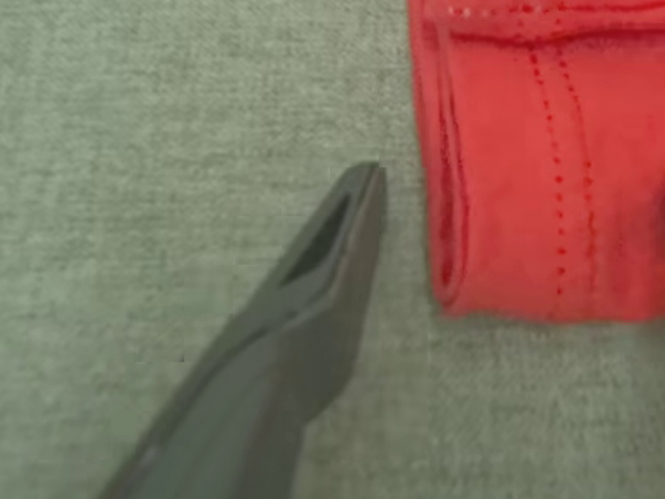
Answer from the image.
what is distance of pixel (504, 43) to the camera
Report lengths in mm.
101 millimetres
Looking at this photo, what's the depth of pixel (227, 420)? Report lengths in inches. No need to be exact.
3 inches
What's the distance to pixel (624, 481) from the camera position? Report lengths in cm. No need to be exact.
9 centimetres
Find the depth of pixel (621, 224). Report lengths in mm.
94 millimetres
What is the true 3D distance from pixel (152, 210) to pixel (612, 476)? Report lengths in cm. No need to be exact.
7 centimetres
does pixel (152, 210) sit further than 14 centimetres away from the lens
no
